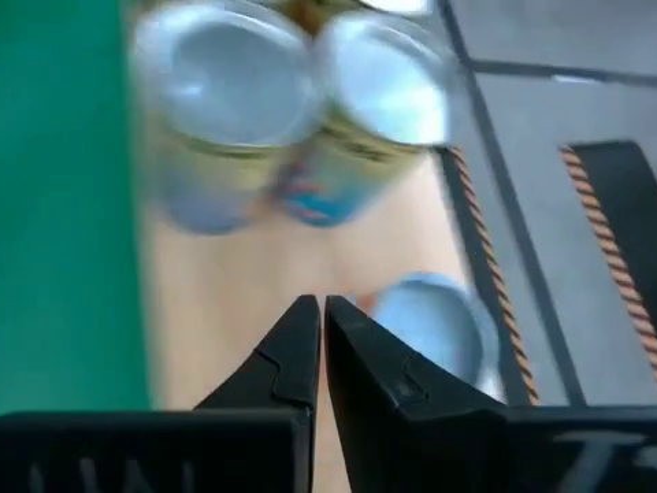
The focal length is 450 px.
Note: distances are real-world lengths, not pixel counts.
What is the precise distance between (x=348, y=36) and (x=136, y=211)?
25.8cm

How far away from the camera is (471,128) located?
1.75 meters

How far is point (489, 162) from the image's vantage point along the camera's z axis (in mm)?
1720

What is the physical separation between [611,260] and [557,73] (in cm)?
86.3

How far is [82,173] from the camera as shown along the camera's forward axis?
0.36 m

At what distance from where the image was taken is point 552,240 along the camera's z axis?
1.70 metres

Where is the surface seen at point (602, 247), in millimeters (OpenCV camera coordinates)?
(1031, 2, 1779)

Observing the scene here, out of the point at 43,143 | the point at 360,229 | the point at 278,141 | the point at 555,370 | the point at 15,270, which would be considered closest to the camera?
the point at 278,141

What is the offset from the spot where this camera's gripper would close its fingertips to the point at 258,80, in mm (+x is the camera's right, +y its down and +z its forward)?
(-26, -80, 55)

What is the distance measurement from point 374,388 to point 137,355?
318mm

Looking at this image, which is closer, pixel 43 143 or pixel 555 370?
pixel 43 143

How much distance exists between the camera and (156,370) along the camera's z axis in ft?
0.68

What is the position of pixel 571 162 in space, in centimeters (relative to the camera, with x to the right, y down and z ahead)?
(97.2, -34.0, 188.0)

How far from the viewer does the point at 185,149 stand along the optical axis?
159mm

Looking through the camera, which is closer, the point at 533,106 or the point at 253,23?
the point at 253,23

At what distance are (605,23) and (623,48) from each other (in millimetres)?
152

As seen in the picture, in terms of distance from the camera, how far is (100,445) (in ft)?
0.11

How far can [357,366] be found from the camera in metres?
0.07

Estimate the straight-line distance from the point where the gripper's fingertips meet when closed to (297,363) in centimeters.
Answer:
3.9

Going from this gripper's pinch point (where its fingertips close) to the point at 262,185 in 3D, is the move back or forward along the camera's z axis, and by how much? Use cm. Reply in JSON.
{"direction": "forward", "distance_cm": 8.7}

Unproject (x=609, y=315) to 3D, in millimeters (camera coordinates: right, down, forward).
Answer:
(993, 245, 1674)

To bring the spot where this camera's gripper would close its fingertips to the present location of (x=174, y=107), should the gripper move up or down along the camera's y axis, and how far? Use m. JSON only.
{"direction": "up", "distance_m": 0.066}

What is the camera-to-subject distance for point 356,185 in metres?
0.22

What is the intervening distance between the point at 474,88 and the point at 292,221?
1784mm

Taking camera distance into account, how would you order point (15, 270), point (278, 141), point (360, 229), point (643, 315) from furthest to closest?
point (643, 315) → point (15, 270) → point (360, 229) → point (278, 141)

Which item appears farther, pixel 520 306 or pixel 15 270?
pixel 520 306

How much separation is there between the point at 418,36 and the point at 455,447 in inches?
7.92
